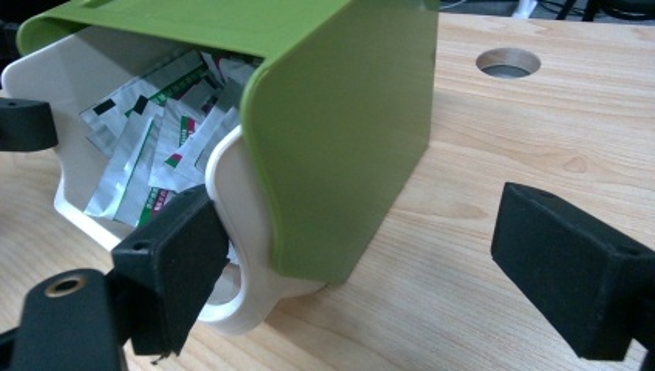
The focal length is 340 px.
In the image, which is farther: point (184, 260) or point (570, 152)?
point (570, 152)

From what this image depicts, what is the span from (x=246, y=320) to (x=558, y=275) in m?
0.091

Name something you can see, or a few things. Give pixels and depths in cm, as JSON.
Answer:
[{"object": "white tray", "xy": [235, 232], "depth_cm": 8.9}]

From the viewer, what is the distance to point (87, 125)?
167mm

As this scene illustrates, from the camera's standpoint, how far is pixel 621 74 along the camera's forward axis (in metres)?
0.251

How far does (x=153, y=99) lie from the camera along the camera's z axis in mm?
179

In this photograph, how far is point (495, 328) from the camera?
0.152 meters

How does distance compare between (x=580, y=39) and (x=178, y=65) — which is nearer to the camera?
(x=178, y=65)

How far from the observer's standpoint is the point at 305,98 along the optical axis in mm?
97

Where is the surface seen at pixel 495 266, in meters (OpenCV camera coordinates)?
(0.086, 0.042, 0.171)

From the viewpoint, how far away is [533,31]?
0.311 metres

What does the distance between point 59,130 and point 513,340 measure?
0.758ft

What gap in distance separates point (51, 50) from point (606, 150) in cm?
30.4

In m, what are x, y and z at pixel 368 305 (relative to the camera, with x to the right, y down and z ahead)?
(0.021, 0.060, 0.169)

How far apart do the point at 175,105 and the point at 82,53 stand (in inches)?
1.78

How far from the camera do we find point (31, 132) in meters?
0.145

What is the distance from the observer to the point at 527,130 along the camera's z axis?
0.230 m

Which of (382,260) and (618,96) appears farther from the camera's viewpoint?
(618,96)
